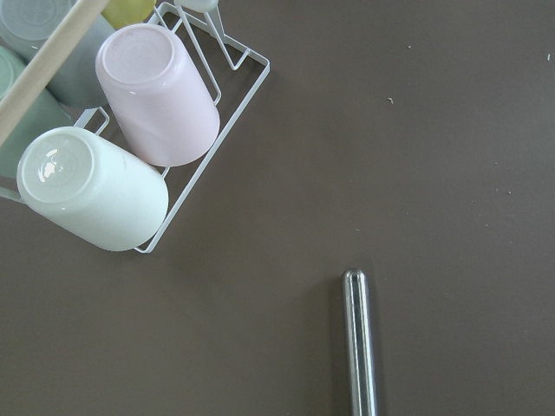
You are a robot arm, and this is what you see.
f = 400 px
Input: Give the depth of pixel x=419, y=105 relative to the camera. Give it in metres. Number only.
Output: 0.416
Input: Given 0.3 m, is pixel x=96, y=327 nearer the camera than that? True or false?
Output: False
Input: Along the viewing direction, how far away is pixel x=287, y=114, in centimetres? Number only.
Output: 41.6
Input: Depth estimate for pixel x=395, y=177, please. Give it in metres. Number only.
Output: 0.405
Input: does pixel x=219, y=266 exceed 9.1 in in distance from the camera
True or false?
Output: True
